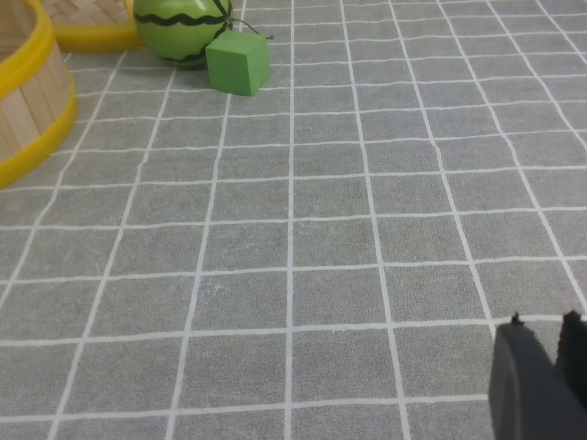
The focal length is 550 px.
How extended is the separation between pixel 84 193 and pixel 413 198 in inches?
8.23

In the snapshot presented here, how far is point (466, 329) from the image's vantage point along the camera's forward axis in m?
0.270

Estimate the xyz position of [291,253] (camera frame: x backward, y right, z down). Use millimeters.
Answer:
(-314, -1, 19)

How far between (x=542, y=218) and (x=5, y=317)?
0.301 m

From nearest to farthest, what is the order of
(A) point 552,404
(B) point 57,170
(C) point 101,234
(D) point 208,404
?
(A) point 552,404, (D) point 208,404, (C) point 101,234, (B) point 57,170

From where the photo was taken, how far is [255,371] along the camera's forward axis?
0.258 metres

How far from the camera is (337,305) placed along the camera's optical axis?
0.284 meters

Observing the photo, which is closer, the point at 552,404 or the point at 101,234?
the point at 552,404

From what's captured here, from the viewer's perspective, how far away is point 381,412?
0.239 metres

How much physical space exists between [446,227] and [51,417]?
226 mm

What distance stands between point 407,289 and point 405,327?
0.025 metres

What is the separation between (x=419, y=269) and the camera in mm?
301

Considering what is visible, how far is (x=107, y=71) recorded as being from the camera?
0.481 m

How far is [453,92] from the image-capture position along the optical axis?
17.21 inches

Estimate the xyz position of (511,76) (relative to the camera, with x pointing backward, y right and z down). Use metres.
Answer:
(-0.452, 0.179, -0.118)

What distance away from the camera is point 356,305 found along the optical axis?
0.931 ft

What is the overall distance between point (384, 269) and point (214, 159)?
0.150 metres

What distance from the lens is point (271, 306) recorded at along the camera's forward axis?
11.24 inches

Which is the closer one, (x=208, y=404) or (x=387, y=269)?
(x=208, y=404)

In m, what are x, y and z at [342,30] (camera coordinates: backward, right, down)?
(-0.529, 0.047, -0.180)

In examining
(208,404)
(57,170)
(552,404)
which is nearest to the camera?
(552,404)

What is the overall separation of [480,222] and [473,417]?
12.8 centimetres

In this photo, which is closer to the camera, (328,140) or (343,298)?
(343,298)
